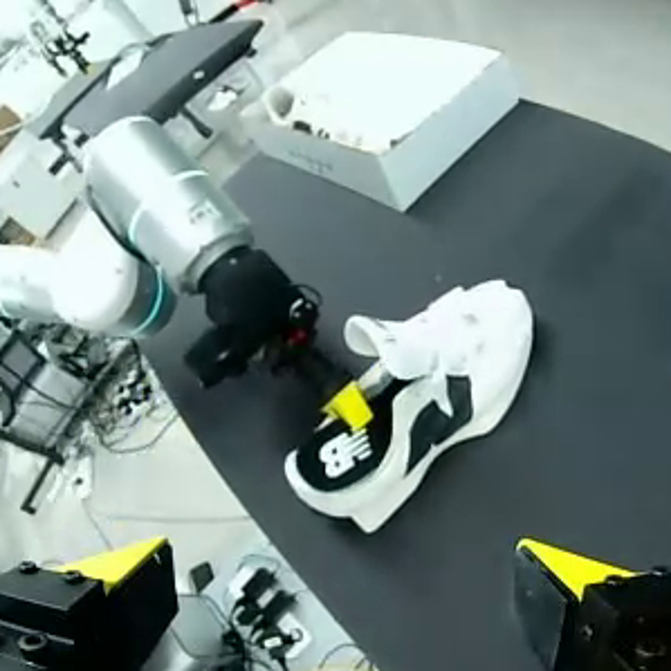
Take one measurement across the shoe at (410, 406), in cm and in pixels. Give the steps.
Actual span ~ 23.5 cm
Endpoints: (358, 524), (461, 291)
Span in pixels = sqrt((461 - 358)**2 + (524 - 291)**2) = 255 px
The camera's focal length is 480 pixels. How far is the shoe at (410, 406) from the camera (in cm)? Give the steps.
Depth = focal length * actual span / span in pixels = 480 * 23.5 / 255 = 44.2 cm
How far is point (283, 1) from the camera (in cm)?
364.7
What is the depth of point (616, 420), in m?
0.40
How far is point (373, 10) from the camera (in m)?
2.73
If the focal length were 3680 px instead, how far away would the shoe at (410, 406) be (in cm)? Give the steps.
Depth = focal length * actual span / span in pixels = 3680 * 23.5 / 255 = 339.1 cm
